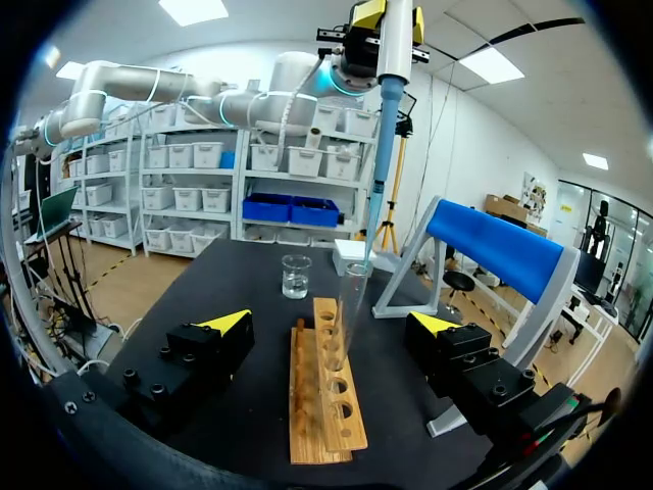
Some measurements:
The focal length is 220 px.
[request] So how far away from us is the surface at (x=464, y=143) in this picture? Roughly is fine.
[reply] 8 ft
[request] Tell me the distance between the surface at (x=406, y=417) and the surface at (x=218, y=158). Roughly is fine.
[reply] 7 ft
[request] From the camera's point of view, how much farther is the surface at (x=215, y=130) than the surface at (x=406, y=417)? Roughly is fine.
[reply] 5 ft
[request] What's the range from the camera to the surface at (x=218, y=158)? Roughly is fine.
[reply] 5 ft
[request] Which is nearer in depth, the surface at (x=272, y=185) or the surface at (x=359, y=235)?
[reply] the surface at (x=359, y=235)
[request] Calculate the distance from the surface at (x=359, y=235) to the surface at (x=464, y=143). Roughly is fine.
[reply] 7 ft
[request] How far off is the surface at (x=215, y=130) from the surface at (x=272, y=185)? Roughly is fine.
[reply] 3 ft
